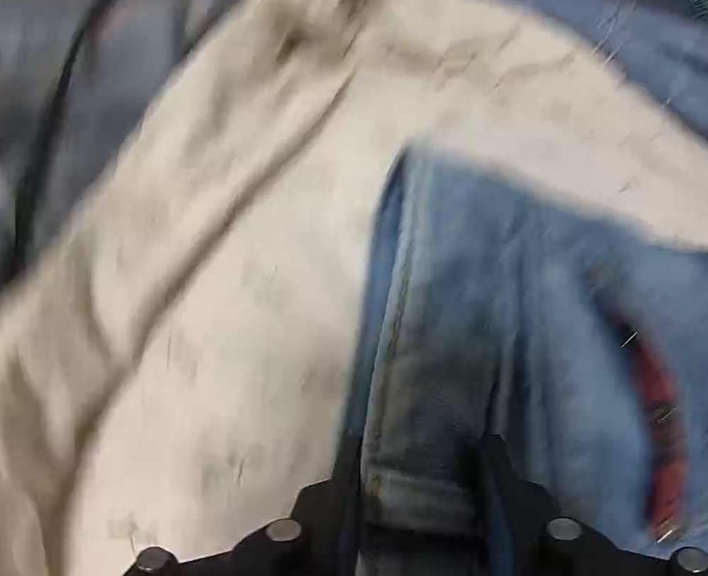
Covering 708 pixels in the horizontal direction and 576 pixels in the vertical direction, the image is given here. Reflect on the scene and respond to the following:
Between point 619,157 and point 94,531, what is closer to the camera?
point 94,531

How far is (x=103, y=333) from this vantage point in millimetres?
163

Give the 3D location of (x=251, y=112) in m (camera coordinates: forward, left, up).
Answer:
(0.238, 0.062, 0.103)

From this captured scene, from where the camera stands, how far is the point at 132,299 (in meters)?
0.178

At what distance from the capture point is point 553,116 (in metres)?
0.303

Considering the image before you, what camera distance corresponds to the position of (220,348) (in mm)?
186

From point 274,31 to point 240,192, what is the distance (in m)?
0.109

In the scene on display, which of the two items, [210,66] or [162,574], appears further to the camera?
[210,66]

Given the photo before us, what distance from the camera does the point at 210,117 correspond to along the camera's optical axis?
0.702 ft

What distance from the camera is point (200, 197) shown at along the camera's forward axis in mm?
210

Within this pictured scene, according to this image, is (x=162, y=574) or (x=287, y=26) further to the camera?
(x=287, y=26)

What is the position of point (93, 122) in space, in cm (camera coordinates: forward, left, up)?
(18.0, 13.2, 8.5)

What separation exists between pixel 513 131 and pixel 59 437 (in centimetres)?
32.0

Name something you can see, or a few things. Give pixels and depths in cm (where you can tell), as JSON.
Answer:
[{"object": "cream leaf-print sheet", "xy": [172, 310], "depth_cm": 19.0}, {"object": "black cable", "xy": [62, 88]}]

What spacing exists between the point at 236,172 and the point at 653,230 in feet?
0.907

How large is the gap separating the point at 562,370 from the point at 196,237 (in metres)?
0.174

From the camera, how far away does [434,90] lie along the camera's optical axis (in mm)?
295

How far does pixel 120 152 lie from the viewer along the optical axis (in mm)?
191
